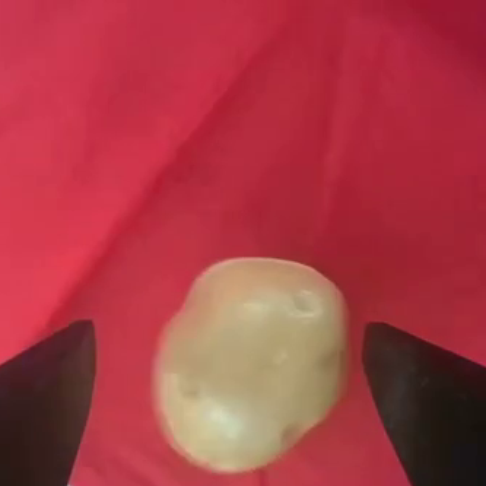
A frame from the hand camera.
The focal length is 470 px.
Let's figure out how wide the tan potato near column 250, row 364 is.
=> 0.044 metres
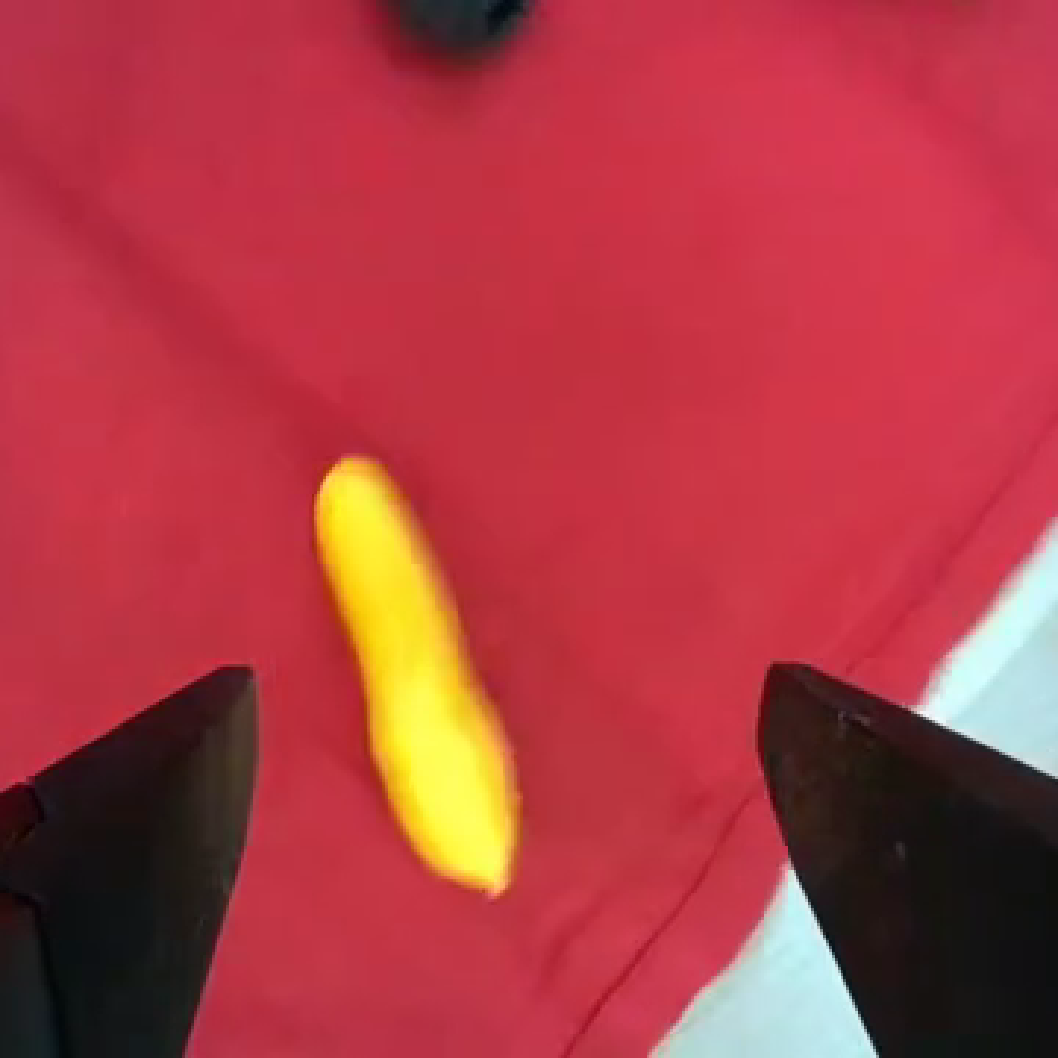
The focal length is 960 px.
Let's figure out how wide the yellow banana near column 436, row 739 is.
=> 0.016 metres
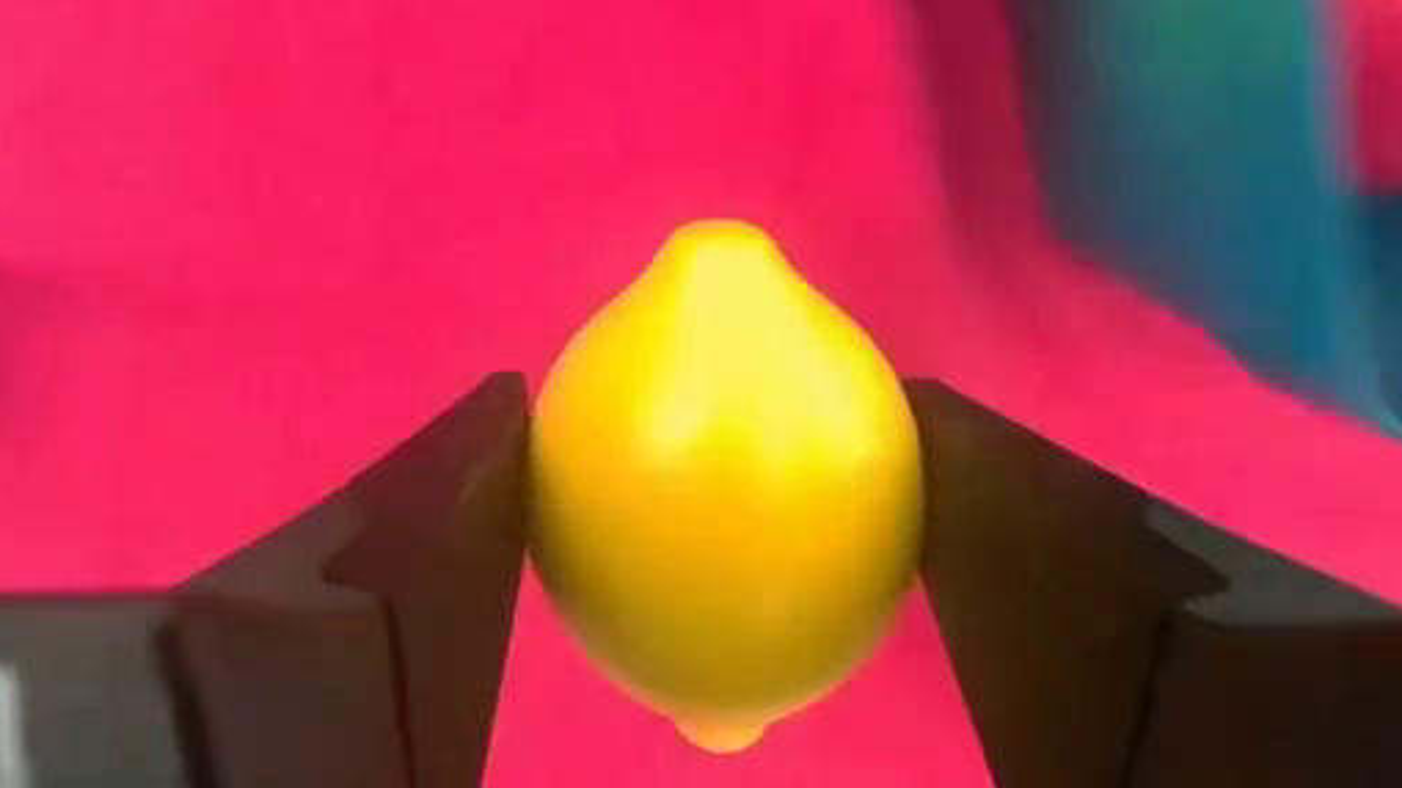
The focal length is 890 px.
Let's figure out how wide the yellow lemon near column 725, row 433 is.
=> 0.044 metres
